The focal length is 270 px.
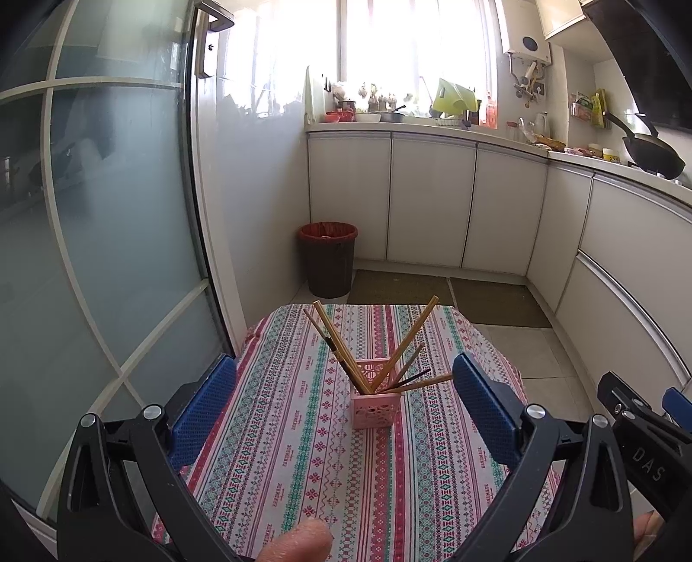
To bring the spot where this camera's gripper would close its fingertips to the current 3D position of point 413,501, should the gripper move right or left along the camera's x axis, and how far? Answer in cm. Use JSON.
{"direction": "right", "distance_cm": 9.6}

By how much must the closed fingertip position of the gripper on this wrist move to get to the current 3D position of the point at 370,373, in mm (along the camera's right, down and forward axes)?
(39, 114, 288)

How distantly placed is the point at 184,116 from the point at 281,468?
58.5 centimetres

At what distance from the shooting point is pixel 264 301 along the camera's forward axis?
0.949m

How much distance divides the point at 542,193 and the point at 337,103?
136.6 centimetres

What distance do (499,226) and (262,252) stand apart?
1113 millimetres

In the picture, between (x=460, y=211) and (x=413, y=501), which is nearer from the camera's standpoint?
(x=413, y=501)

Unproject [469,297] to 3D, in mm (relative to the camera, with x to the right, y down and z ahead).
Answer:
(613, 73, 1234)

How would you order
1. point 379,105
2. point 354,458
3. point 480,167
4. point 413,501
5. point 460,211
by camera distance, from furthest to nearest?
point 379,105
point 460,211
point 480,167
point 354,458
point 413,501

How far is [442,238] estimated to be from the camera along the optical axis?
1273mm

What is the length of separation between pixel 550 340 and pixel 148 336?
1.354 m

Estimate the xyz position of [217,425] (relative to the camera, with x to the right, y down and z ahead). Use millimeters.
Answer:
(-228, 253, 384)

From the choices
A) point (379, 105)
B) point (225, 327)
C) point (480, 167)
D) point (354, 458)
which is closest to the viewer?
point (354, 458)

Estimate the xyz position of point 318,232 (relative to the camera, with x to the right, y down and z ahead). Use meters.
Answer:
(-0.135, -0.242, 1.282)

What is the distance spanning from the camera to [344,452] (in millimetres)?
359

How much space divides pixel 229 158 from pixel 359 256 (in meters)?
0.909

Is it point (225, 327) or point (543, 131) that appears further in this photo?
point (543, 131)

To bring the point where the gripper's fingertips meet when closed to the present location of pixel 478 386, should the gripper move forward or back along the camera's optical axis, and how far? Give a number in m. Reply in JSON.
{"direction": "back", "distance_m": 0.048}

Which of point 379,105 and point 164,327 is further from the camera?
point 379,105

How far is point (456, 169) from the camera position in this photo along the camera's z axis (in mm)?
1089

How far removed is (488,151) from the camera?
3.304 feet

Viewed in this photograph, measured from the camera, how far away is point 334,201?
4.228ft

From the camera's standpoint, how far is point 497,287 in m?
1.291

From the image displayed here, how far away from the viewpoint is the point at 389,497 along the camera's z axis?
287 mm

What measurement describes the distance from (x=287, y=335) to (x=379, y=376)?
11.15 inches

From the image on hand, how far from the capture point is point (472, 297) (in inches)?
48.57

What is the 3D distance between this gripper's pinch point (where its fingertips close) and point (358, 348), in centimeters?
45.9
